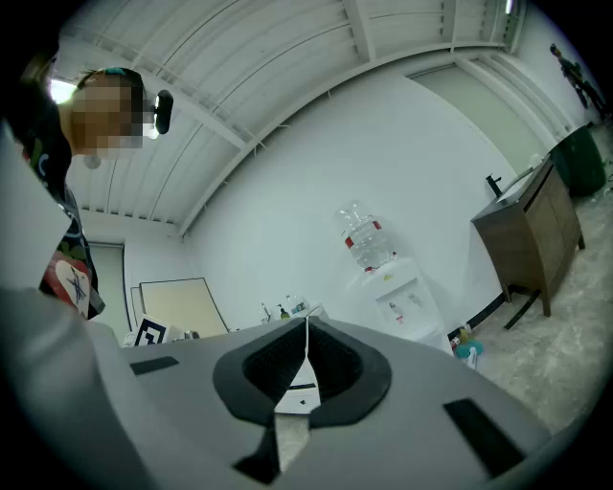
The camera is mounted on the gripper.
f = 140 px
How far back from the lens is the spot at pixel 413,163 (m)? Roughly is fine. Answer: 0.94 m
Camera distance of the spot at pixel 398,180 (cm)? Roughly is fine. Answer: 99 cm
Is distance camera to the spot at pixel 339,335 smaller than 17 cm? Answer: yes
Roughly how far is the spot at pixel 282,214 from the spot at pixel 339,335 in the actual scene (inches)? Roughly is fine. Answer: 54 in
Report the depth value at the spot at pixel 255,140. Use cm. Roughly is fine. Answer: 146 cm
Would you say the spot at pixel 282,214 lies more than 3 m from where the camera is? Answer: no
